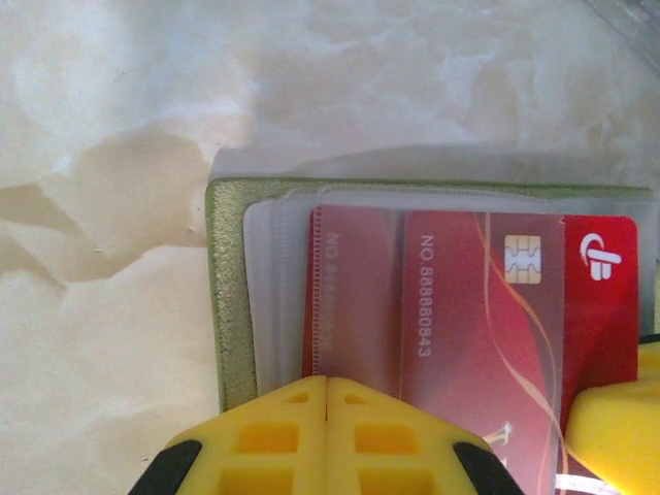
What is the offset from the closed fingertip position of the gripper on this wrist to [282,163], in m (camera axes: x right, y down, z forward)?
(-0.010, -0.055, 0.001)

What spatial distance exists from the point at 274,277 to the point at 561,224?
0.066m

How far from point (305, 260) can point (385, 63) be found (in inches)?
2.20

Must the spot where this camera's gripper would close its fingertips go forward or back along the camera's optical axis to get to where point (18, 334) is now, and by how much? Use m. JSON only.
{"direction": "back", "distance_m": 0.019}

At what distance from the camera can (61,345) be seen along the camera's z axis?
0.256 feet

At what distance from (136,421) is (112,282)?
3.0 cm

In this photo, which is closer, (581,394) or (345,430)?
(345,430)

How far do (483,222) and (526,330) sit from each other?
26 mm

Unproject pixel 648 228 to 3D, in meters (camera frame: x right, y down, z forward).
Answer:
(0.099, -0.007, 0.122)

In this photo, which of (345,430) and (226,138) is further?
(226,138)

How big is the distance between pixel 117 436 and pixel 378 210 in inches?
2.87

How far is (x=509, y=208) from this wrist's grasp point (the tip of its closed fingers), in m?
0.067

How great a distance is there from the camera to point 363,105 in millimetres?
102

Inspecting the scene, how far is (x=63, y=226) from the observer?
0.077m

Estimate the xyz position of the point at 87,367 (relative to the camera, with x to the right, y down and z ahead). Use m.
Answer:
(-0.047, 0.023, 0.080)

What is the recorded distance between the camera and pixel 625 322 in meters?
0.094

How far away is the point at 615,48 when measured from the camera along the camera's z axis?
14.3cm

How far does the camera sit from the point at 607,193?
0.130 metres

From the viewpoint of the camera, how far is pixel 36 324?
76 mm

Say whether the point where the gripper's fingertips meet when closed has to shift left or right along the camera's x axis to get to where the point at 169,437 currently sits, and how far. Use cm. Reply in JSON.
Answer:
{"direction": "left", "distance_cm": 3.4}

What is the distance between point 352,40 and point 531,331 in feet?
0.266

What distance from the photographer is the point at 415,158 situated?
0.361 feet

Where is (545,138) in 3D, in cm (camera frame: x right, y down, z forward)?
(7.2, -3.7, 13.1)

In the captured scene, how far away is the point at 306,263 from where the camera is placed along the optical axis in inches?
3.57

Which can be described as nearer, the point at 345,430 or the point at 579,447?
the point at 345,430
